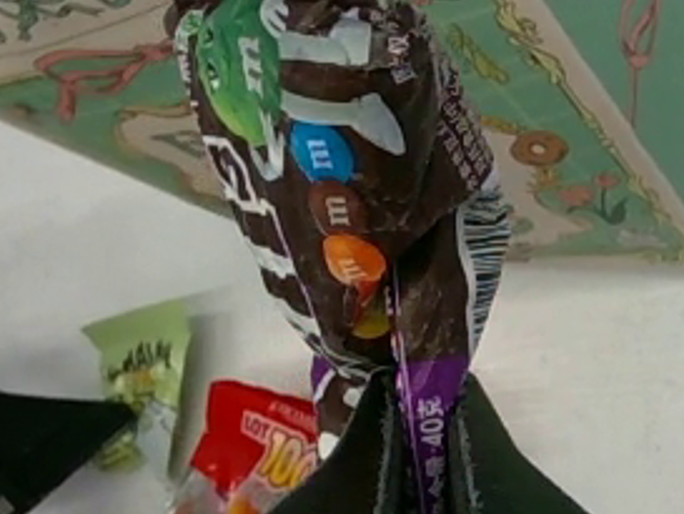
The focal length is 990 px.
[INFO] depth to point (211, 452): 487 mm
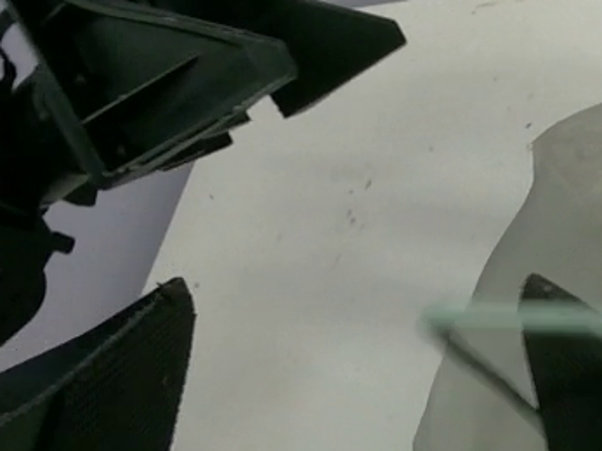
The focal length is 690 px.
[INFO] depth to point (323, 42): 309 mm
